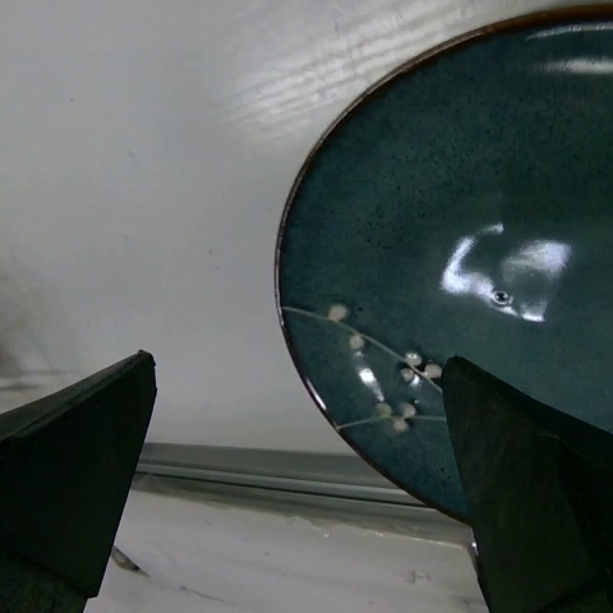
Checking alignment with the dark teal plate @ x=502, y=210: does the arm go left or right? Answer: right
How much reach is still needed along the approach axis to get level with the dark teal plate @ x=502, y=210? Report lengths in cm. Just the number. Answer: 5.5
